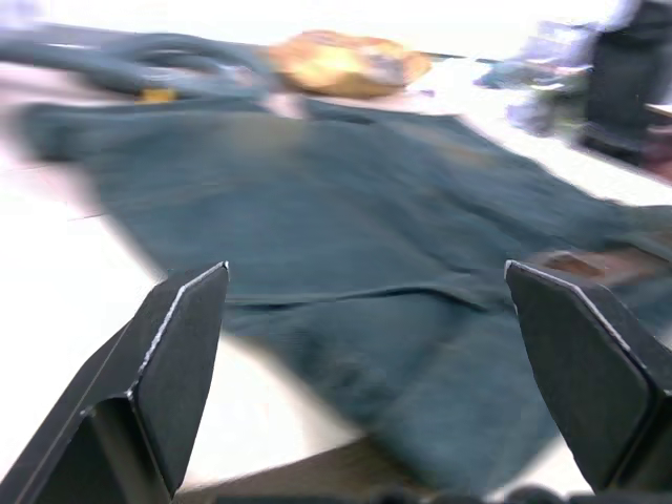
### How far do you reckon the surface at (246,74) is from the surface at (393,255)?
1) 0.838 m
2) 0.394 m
2

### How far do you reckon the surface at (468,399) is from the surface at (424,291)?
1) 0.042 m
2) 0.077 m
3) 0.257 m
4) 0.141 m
2

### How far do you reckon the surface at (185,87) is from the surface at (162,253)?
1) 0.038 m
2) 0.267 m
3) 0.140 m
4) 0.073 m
2

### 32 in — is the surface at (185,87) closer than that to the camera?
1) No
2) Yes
2

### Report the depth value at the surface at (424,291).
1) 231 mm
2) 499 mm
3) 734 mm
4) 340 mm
1

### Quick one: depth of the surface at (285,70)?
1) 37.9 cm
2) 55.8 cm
2

